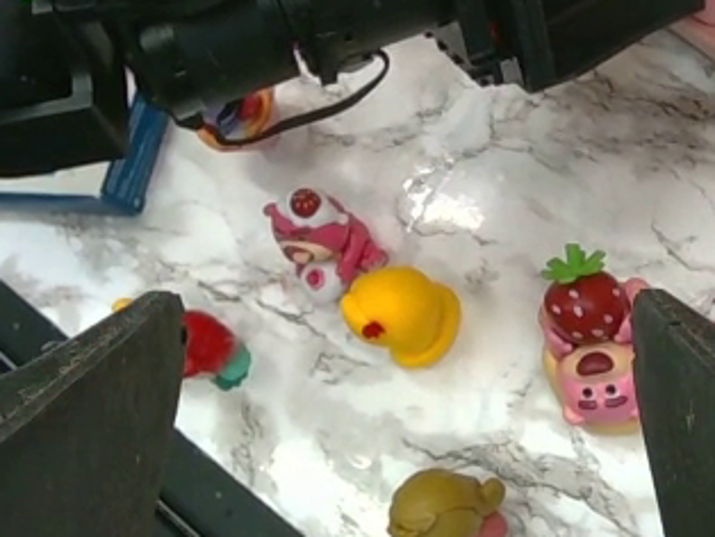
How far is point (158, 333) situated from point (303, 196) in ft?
0.849

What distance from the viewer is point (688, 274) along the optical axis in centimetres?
36.7

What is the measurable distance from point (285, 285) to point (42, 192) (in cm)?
16.2

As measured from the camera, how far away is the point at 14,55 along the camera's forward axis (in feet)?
0.953

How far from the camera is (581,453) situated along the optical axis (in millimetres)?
369

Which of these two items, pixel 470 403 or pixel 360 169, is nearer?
pixel 470 403

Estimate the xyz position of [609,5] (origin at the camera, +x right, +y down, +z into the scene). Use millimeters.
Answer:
(92, -96, 315)

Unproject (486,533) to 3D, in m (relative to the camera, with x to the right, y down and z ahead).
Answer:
(0.052, 0.106, 0.364)

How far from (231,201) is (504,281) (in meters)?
0.168

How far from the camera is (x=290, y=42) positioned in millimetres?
301

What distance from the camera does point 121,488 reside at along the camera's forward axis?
124mm

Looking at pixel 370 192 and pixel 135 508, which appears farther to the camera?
pixel 370 192

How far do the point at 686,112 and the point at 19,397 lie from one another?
0.348 metres

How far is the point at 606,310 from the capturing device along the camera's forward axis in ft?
1.088

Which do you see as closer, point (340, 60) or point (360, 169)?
point (340, 60)

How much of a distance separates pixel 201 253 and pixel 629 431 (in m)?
0.249

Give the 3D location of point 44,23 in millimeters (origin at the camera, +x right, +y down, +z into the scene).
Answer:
(-99, -78, 288)

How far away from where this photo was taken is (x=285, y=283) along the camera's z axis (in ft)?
1.524

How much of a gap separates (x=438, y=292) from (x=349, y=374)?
0.070 meters

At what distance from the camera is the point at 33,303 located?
1.794 ft

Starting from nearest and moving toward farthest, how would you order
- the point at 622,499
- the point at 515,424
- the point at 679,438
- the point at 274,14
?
the point at 679,438 → the point at 274,14 → the point at 622,499 → the point at 515,424

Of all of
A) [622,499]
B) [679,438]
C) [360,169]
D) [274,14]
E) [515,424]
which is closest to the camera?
[679,438]

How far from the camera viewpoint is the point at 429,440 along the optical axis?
15.88 inches
